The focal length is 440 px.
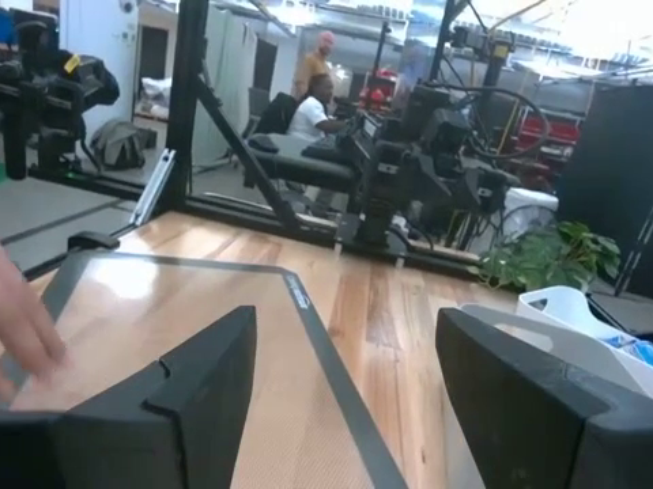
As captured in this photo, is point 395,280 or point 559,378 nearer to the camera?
point 559,378

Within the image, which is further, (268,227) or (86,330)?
(268,227)

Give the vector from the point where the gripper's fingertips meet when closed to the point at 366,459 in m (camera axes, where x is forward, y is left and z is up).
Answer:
(0.216, -0.024, -0.140)

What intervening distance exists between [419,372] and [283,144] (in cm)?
109.7

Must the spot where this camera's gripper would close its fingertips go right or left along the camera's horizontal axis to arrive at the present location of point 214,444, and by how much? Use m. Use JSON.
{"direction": "left", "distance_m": 0.024}

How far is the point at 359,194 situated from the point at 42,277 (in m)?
0.494

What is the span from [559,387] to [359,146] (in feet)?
2.783

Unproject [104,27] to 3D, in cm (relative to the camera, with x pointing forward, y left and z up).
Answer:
(350.5, 181.1, 176.6)

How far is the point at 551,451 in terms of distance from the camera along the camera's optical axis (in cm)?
6.7

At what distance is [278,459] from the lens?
0.305 meters

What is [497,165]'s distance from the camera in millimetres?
627

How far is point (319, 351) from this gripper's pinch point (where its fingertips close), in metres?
0.357

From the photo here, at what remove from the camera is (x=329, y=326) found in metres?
0.512

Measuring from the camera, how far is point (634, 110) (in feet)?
12.162

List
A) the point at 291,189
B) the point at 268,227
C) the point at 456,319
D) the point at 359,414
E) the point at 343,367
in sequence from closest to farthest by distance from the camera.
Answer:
the point at 456,319, the point at 359,414, the point at 343,367, the point at 268,227, the point at 291,189

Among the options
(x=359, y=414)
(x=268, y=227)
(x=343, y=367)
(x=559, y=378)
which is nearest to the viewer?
(x=559, y=378)

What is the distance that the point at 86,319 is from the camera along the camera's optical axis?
413mm

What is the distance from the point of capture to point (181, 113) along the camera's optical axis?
2.395 ft

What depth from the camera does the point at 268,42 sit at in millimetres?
3960

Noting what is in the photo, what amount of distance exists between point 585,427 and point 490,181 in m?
0.584

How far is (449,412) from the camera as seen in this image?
0.403m

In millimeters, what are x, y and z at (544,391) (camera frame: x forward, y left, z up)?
(68, -33, -22)

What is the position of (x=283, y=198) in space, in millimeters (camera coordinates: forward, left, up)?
(783, 76, 80)

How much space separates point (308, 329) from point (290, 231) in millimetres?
325

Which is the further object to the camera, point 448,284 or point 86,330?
point 448,284

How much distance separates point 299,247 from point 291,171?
1.855 feet

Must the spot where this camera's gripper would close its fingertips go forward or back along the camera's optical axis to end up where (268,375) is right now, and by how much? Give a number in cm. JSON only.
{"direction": "forward", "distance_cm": 28.5}
